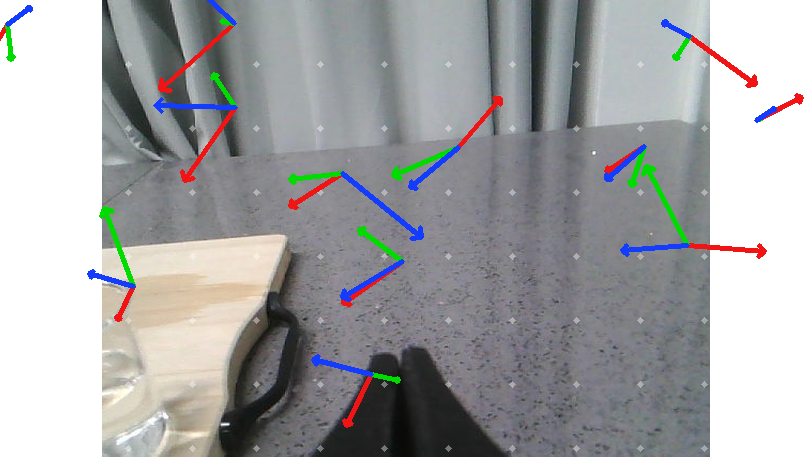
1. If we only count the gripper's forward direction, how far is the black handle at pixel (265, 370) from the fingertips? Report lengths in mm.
131 mm.
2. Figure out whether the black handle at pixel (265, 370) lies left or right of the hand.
Left.
